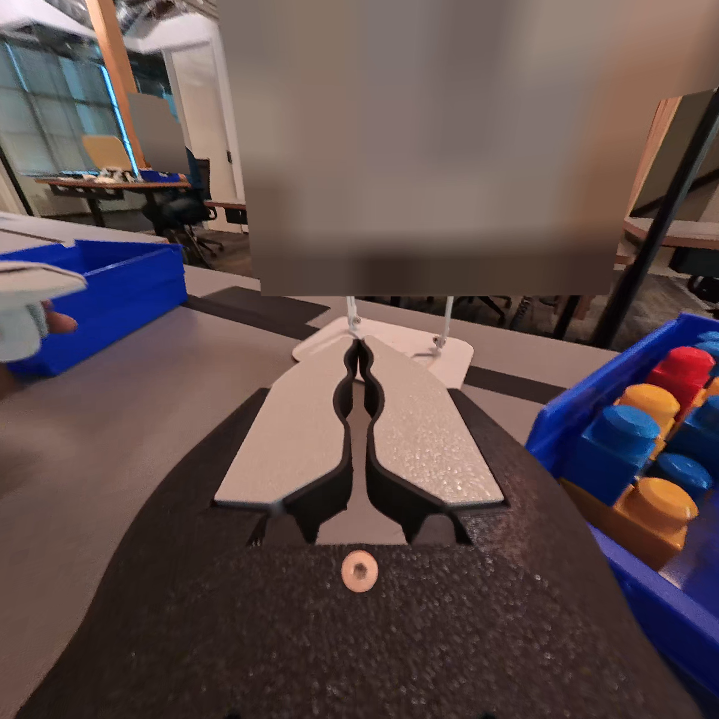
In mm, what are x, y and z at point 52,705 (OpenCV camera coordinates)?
(-41, 46, 40)

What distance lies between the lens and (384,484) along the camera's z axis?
70mm

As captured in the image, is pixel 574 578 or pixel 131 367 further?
pixel 131 367

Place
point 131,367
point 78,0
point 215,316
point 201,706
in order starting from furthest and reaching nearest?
point 78,0 > point 215,316 > point 131,367 > point 201,706

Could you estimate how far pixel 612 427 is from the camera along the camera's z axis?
17.8cm

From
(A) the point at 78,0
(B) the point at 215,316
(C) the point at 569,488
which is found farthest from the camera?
(A) the point at 78,0

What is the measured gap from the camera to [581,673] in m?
0.040

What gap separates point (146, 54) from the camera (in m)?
4.577

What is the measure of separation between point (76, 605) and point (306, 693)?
229 mm

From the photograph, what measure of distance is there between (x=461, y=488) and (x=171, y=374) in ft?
1.306

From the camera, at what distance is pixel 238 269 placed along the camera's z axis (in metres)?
3.357

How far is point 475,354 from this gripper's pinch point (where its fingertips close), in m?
0.330

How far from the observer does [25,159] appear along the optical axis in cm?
453.3

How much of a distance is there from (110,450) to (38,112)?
7286mm

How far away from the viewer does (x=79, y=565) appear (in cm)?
19.1

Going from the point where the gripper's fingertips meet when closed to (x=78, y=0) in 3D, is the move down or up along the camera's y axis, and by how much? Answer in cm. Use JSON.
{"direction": "up", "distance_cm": 420.9}

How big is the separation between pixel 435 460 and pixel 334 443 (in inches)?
0.99

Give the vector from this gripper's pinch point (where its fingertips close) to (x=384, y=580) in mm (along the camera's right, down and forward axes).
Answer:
(4, 44, -96)

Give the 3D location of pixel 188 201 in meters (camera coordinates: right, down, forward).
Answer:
(-1.891, -1.750, 3.344)

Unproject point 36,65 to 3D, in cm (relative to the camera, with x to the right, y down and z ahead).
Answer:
(-467.7, -425.4, 436.8)

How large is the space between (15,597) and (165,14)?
6537 millimetres

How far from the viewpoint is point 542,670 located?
40 mm

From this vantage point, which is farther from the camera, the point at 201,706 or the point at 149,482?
the point at 149,482

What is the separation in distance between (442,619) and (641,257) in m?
1.516

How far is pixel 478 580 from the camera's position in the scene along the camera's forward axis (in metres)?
0.049

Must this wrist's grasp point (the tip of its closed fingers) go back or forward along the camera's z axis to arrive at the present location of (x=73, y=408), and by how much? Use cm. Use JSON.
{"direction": "forward", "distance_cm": 17.1}
